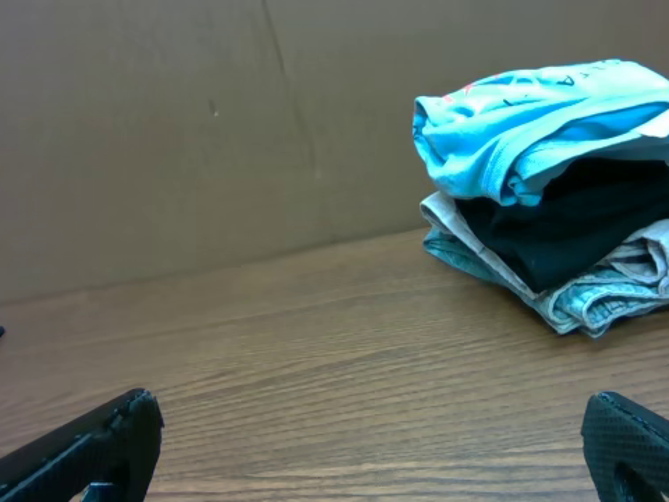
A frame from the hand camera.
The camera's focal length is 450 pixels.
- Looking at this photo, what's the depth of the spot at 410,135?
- Roughly 56.7cm.
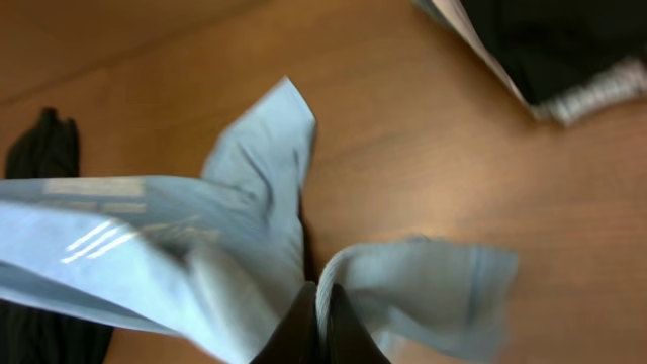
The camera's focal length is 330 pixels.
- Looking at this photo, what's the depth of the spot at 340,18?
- Roughly 44.8cm.
